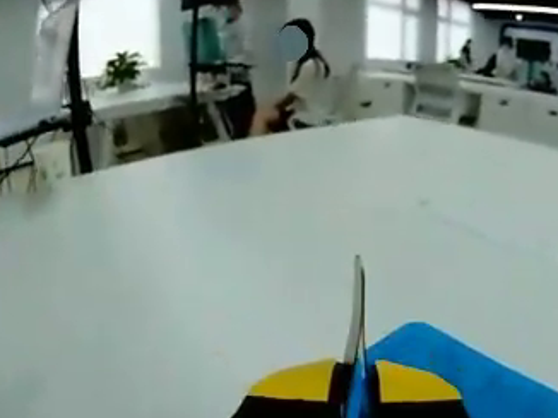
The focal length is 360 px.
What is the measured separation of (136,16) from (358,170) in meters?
4.43

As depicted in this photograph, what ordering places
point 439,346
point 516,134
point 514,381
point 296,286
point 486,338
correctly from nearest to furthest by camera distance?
point 514,381
point 439,346
point 486,338
point 296,286
point 516,134

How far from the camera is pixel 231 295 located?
0.976ft

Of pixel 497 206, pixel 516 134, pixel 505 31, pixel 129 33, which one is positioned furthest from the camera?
pixel 505 31

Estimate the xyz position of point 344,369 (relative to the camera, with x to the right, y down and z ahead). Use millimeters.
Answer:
(17, 46, 96)

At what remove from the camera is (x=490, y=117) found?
224.2cm

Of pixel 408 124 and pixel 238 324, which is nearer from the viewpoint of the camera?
pixel 238 324

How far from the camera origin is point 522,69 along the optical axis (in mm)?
4006

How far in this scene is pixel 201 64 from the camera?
1.73 m

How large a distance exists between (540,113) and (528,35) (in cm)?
353.2

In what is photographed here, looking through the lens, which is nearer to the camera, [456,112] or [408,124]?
[408,124]

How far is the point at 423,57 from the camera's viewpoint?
4.92 metres

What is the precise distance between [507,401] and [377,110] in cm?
324.6

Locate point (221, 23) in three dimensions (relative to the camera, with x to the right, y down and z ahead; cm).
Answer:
(-32.5, -92.1, 164.9)

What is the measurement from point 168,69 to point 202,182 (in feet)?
14.16

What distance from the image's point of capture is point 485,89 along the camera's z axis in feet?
7.52

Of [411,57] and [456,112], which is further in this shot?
[411,57]

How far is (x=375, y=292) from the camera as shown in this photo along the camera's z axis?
0.29m

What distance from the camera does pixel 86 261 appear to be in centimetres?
35.0

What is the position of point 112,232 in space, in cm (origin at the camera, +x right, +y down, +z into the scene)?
(-20.6, 3.0, 41.2)

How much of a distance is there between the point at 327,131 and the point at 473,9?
5518 mm

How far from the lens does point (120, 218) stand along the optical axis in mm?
447

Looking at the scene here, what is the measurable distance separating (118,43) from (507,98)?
13.860ft
